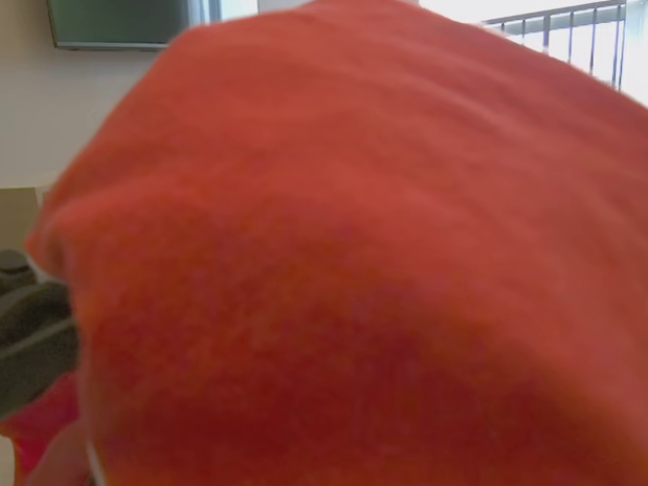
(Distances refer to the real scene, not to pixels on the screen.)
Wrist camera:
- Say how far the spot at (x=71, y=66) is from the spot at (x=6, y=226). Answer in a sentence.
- As the crow flies, the spot at (x=71, y=66) to the spot at (x=6, y=226) is 0.65 m.
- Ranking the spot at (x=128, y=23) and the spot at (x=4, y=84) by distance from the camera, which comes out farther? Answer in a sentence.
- Between the spot at (x=128, y=23) and the spot at (x=4, y=84), the object deeper in the scene is the spot at (x=128, y=23).
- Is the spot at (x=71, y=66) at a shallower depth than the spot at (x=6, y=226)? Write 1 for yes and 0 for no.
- 0
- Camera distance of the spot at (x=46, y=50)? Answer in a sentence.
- The photo places the spot at (x=46, y=50) at a depth of 1.51 m.
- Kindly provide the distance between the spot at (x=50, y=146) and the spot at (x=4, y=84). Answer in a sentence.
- Between the spot at (x=50, y=146) and the spot at (x=4, y=84), the distance is 0.23 m.
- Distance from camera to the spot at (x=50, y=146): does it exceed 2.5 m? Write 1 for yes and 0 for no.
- 0
